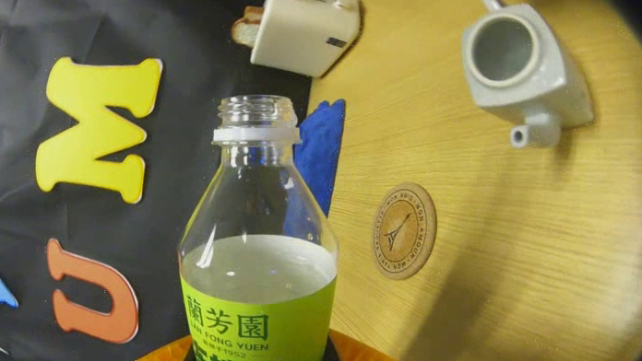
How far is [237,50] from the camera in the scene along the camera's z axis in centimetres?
54.5

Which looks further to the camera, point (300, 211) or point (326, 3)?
point (326, 3)

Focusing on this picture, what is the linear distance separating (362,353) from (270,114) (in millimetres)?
114

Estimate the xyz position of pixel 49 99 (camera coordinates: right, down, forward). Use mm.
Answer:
(-573, -235, 412)

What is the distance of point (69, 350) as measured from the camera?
0.417 metres

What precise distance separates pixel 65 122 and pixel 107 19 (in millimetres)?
301

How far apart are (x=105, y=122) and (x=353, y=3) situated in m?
0.535

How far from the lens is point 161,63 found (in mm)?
495

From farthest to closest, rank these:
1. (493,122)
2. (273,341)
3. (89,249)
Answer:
1. (89,249)
2. (493,122)
3. (273,341)

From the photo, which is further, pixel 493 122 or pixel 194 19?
pixel 194 19

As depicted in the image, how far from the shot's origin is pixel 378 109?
15.15 inches

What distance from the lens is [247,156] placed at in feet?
0.300

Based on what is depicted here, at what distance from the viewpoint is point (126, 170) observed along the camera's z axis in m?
0.487

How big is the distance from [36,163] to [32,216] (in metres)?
0.155

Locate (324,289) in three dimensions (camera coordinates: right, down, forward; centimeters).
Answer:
(0.2, 4.0, 8.9)

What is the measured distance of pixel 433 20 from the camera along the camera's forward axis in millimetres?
287

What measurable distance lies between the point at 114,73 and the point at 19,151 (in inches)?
12.62

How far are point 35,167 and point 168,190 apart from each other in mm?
348

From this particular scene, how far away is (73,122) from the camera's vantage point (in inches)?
17.30

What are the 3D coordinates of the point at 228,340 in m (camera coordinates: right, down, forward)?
(-0.027, 0.057, 0.076)

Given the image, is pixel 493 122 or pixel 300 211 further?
pixel 493 122

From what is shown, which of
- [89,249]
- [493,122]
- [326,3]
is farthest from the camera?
[89,249]

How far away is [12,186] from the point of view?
40.1 cm
